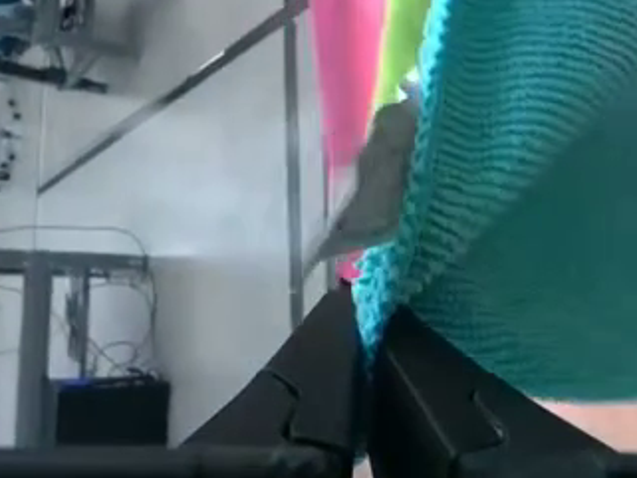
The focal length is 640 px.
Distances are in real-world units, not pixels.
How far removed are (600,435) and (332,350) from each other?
1.074 feet

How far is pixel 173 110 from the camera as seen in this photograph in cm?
272.9

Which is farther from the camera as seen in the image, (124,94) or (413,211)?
(124,94)

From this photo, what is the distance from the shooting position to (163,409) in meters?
2.601

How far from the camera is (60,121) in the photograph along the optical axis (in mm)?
3806

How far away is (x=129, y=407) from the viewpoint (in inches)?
99.49

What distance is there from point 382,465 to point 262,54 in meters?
2.209

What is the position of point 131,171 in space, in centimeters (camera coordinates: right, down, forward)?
(-89.2, -32.4, 304.4)

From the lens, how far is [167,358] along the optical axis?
261.5cm

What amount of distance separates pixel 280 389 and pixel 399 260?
35 millimetres

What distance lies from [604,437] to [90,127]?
11.368 feet

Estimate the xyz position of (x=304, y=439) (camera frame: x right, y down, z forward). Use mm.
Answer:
(-1, 19, 61)

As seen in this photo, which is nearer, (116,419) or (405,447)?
(405,447)

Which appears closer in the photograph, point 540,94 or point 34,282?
point 540,94

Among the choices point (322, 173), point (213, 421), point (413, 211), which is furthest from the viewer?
point (322, 173)

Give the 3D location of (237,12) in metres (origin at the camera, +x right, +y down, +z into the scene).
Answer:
(-0.304, -0.844, 2.354)

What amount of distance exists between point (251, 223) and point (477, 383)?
2.121 m

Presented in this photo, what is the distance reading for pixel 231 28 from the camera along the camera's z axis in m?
2.373

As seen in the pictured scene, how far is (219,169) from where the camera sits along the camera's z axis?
2.382 meters

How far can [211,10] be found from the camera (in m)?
2.515

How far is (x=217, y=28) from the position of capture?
2.460 meters

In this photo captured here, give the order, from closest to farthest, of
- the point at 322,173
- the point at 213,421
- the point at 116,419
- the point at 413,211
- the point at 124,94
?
the point at 213,421, the point at 413,211, the point at 322,173, the point at 116,419, the point at 124,94
